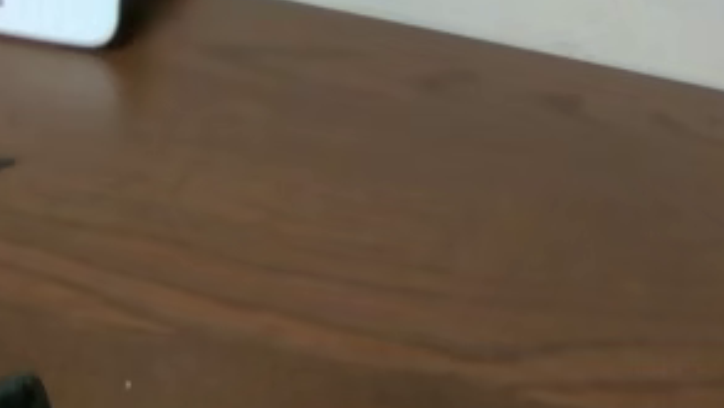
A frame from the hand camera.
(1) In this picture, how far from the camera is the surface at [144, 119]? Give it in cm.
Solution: 44.7 centimeters
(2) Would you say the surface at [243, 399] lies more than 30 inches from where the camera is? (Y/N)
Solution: N
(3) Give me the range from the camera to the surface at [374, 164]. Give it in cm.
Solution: 44.5 centimeters
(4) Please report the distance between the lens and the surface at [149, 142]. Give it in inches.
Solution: 17.0 inches
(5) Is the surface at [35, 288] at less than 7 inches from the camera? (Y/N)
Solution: N
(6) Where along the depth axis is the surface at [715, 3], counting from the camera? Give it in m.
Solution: 0.563 meters
